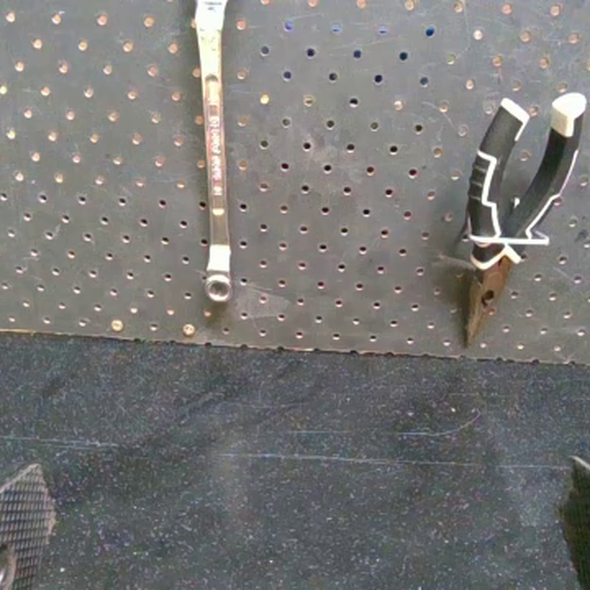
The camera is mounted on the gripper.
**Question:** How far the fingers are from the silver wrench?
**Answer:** 24.5 centimetres

